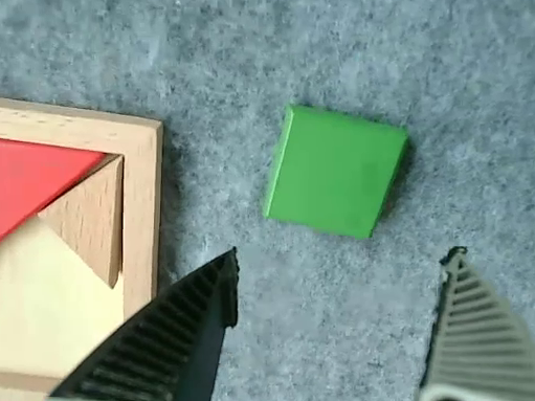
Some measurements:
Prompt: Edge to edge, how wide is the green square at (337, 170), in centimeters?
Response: 3.5 cm.

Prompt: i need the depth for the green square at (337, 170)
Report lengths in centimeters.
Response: 13.7 cm.

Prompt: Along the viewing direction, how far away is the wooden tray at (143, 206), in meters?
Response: 0.145 m.

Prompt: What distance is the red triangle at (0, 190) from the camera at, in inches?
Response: 5.6 in.

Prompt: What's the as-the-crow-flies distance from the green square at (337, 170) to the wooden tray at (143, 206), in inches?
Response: 2.3 in.

